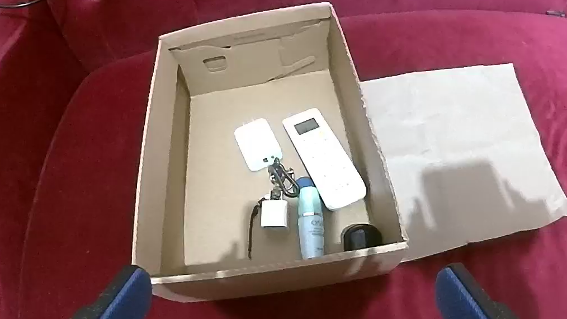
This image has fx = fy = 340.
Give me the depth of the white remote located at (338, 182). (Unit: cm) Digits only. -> 35.8
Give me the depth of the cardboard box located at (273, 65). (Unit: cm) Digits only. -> 44.6
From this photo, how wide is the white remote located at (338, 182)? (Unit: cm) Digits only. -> 4.7
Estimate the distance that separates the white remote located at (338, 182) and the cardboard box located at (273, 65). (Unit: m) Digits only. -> 0.190
